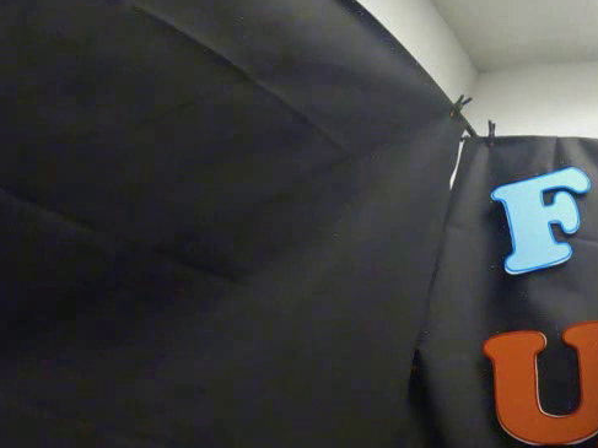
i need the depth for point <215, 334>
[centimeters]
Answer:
63.1 centimeters
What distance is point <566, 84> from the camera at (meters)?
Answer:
1.729 meters
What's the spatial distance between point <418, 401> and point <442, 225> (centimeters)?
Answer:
54.9 centimeters
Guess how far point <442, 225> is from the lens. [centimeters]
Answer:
105.7 centimeters
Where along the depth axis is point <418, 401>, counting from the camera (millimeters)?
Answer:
837 millimeters
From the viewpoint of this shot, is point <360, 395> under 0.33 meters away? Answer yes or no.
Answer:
No
